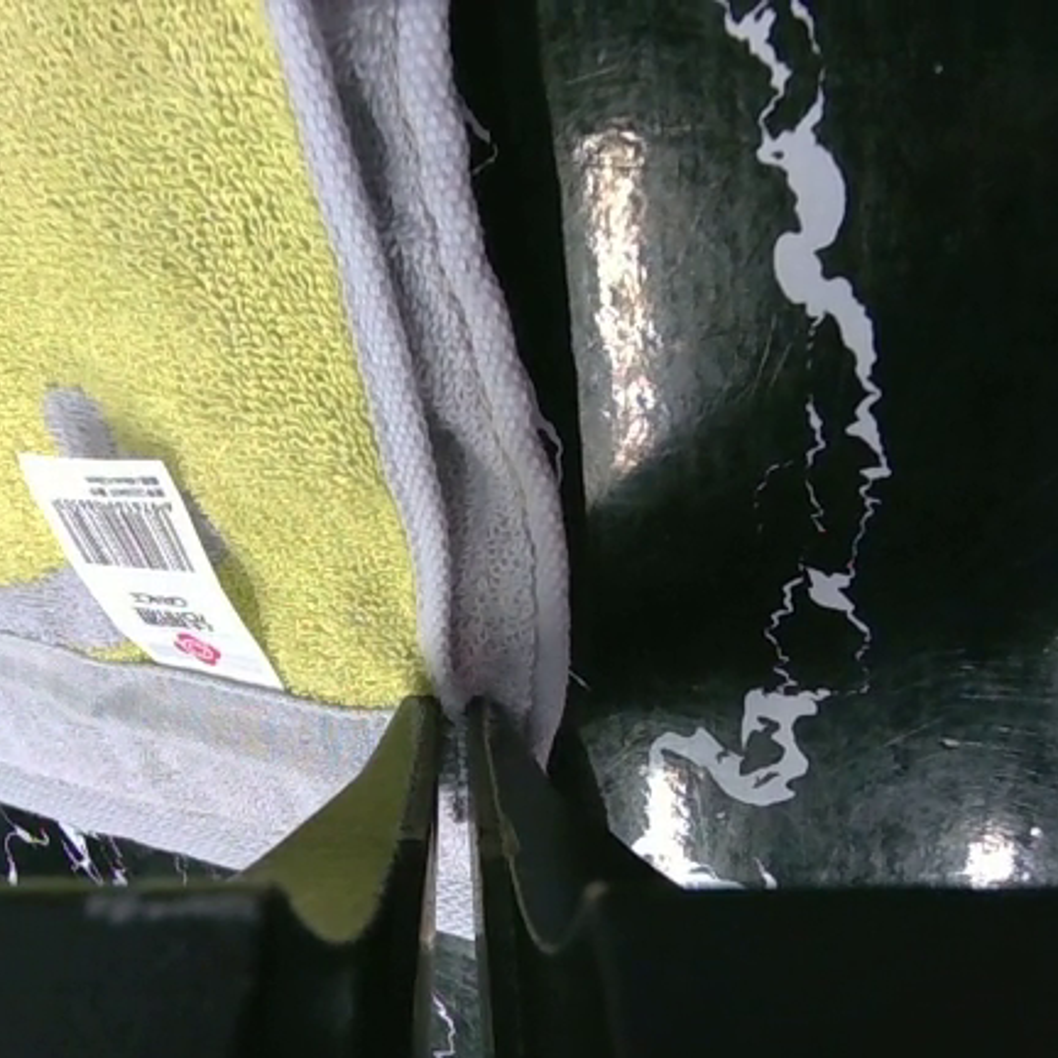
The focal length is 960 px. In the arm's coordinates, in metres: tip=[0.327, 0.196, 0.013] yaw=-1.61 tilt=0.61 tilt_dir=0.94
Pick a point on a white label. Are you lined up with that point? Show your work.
White label: at (121, 520)
Where the gripper would land if it went straight down: (453, 723)
Error right in the image ≈ -0.059 m
Error up in the image ≈ 0.024 m
Image right, in the arm's axes = (cos(yaw), sin(yaw)) = (cos(-1.61), sin(-1.61)) = (-0.039, -0.999)
Image up, in the arm's axes = (-sin(yaw), cos(yaw)) = (0.999, -0.039)
Move = error right × image right + error up × image up = -0.059 × (-0.039, -0.999) + 0.024 × (0.999, -0.039) = (0.026, 0.058) m
New position = tip + move = (0.327, 0.196) + (0.026, 0.058) = (0.353, 0.254) m
Distance to move = √(0.026² + 0.058²) = 0.064 m
Lined up (within 0.02 m)? 0.064 ≥ 0.02, so no
